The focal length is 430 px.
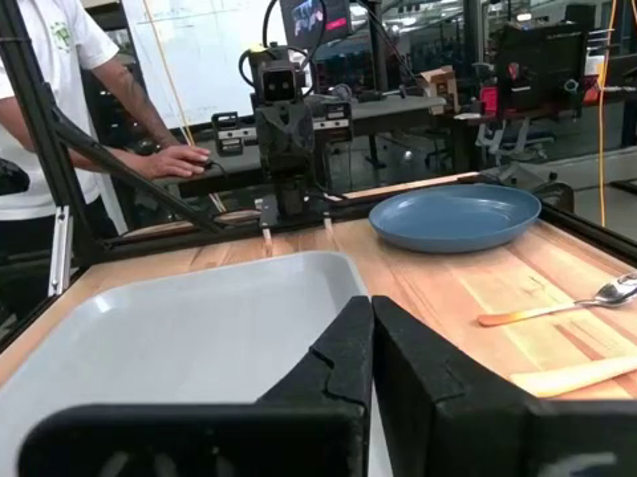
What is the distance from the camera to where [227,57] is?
291.8 centimetres

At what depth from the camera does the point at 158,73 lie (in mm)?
2958

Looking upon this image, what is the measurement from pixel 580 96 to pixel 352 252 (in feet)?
7.160

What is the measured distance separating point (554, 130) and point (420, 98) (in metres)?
2.977

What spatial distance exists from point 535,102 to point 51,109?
2220 millimetres

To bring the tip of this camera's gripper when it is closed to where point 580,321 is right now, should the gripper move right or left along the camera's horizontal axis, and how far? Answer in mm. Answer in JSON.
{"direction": "right", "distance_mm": 231}

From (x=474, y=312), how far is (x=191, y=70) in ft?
9.735

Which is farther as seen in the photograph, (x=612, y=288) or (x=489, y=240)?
(x=489, y=240)

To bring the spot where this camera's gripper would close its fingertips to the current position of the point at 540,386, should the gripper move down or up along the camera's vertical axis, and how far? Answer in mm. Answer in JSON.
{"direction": "down", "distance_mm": 93}

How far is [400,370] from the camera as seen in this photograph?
0.074 metres

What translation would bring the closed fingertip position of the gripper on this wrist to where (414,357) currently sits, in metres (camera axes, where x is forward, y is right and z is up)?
(-0.038, 0.002, -0.001)

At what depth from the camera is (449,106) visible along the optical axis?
2595 mm

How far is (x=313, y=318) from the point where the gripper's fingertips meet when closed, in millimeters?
372

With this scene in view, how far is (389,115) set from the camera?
113.1 centimetres

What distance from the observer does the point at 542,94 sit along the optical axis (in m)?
2.189

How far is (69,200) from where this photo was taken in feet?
2.320

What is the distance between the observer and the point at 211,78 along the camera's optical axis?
2.965 meters

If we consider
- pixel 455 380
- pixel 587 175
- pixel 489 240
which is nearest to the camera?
pixel 455 380

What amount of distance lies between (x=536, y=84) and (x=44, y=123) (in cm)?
222.9

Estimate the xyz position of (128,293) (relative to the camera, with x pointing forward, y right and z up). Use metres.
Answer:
(0.583, -0.254, -0.074)

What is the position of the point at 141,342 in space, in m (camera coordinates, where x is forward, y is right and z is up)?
(0.485, -0.197, -0.116)

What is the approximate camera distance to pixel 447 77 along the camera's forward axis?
261.7 centimetres

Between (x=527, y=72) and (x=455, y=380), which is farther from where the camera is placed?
(x=527, y=72)

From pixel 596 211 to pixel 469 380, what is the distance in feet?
11.299

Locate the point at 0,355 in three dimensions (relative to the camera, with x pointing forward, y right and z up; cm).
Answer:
(50.4, -36.6, -13.5)

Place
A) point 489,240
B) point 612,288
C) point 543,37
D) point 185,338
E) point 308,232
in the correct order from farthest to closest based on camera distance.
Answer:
point 543,37, point 308,232, point 489,240, point 185,338, point 612,288

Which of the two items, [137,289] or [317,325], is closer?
[317,325]
